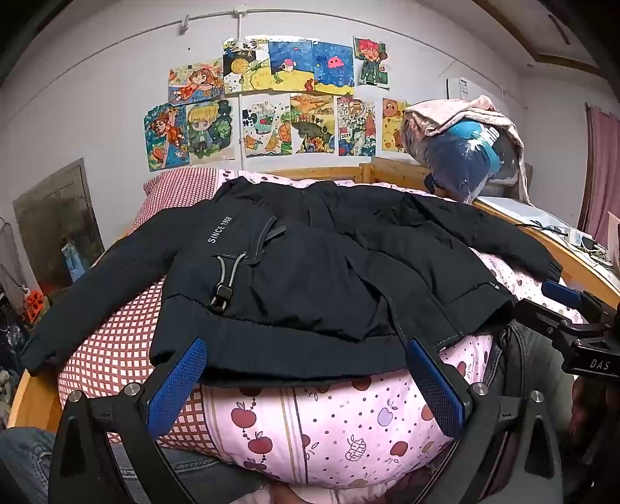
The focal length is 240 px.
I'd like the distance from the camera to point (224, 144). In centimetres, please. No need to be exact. Approximately 108 cm.
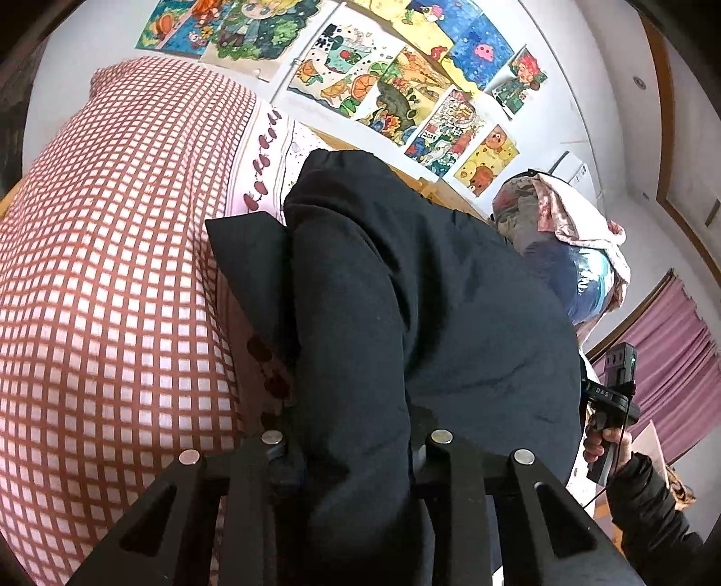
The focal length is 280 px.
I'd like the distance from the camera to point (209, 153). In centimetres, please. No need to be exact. Approximately 20 cm.
